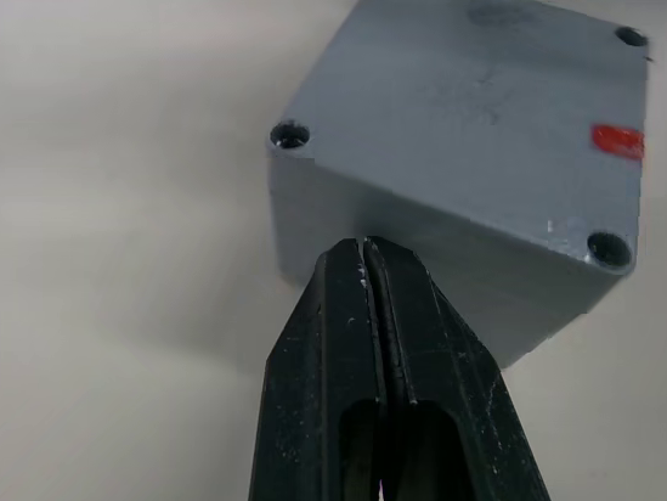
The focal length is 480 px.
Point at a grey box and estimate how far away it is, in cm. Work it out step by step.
Location: (448, 110)
Edge pixels: (302, 88), (637, 227)
Size in pixels = √((637 − 302)² + (227 − 88)²) = 363 px
Actual size ≈ 6.7 cm
Distance from the camera = focal length × actual size / size in pixels = 480 × 6.7 / 363 = 8.9 cm
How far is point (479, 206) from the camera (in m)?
0.086
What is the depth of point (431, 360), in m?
0.062
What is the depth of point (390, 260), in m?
0.086
